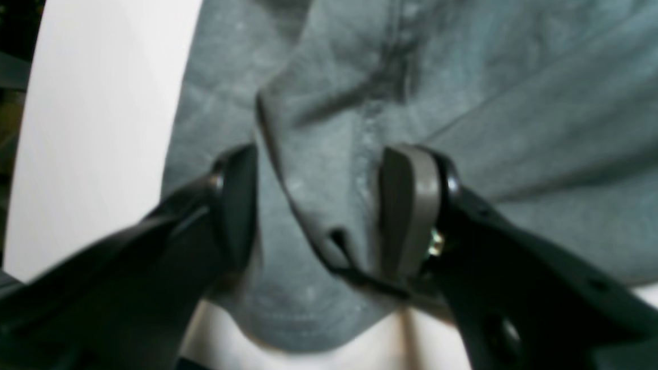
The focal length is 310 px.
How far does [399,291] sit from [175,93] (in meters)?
0.137

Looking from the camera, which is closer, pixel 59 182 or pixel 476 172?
pixel 476 172

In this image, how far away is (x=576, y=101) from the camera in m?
0.102

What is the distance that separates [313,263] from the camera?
119 millimetres

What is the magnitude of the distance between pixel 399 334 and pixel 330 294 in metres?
0.034

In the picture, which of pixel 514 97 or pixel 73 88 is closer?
pixel 514 97

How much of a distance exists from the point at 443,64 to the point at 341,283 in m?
0.089

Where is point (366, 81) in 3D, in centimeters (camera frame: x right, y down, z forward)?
(1.4, -3.8, 11.4)

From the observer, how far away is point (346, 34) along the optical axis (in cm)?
10.9

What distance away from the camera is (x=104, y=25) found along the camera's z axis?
6.32 inches

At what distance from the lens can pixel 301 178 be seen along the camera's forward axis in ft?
0.382

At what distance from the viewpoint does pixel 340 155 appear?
0.382 ft

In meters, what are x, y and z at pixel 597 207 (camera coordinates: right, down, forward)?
(0.090, 0.008, 0.103)

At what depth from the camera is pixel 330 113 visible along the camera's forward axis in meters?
0.117

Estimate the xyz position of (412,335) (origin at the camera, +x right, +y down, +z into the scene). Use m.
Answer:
(0.034, 0.061, 0.124)

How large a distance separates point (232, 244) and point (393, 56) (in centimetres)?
8.6

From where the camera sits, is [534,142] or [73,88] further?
[73,88]

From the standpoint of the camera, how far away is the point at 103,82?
161mm

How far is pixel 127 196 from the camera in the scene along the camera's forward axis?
0.157 meters

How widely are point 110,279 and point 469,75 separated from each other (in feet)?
0.391

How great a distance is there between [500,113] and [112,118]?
18.2 centimetres
